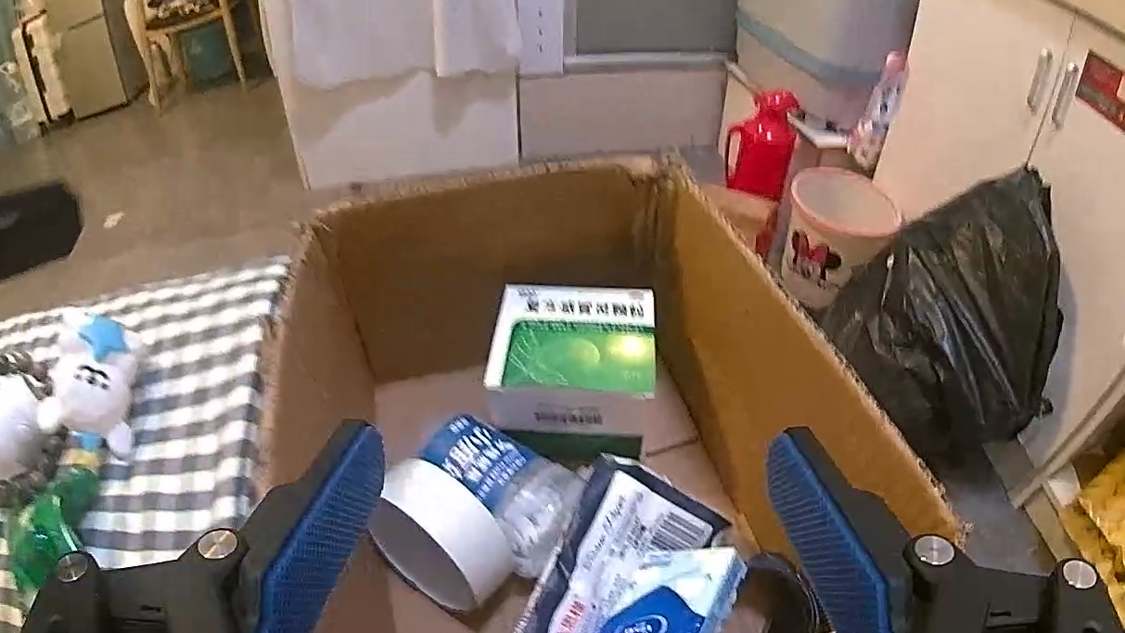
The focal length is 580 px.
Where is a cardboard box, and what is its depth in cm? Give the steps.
Position in the image: (569, 369)
Edges: (485, 371), (656, 377)
Apparent size = √((656 - 485)² + (377 - 371)²) = 171 px
Physical size ≈ 9.2 cm
Depth = focal length · physical size / apparent size = 580 · 9.2 / 171 = 31.2 cm
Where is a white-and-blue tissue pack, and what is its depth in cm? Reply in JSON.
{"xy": [626, 608], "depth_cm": 22.5}
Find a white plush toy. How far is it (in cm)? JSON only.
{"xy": [95, 369], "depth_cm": 20.7}
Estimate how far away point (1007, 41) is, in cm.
67.1
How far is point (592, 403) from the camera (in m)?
0.303
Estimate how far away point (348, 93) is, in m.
1.309
